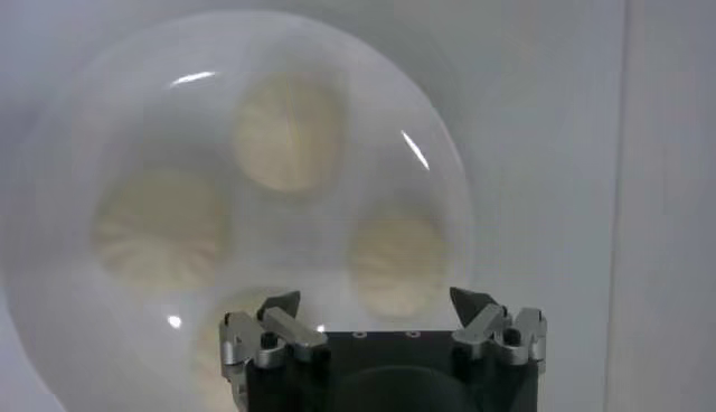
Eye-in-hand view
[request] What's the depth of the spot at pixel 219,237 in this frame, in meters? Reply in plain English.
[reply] Measured from the camera, the spot at pixel 219,237 is 0.260 m away.
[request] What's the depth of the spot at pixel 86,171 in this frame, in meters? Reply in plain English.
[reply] Measured from the camera, the spot at pixel 86,171 is 0.229 m away.
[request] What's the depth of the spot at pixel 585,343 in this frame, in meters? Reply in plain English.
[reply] Measured from the camera, the spot at pixel 585,343 is 0.374 m away.
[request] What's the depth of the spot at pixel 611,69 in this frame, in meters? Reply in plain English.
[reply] Measured from the camera, the spot at pixel 611,69 is 0.383 m away.
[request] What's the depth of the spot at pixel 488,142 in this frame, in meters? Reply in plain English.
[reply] Measured from the camera, the spot at pixel 488,142 is 0.336 m away.
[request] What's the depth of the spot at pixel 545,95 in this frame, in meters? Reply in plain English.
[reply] Measured from the camera, the spot at pixel 545,95 is 0.357 m away.
